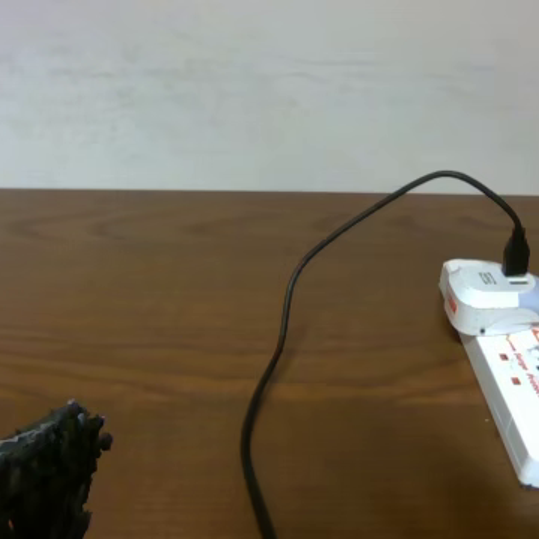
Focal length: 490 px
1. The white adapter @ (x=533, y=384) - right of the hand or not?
yes
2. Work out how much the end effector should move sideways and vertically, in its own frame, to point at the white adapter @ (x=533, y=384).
12.8 centimeters right, then 11.7 centimeters down.
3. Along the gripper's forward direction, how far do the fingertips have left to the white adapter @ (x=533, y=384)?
16.9 centimeters forward.
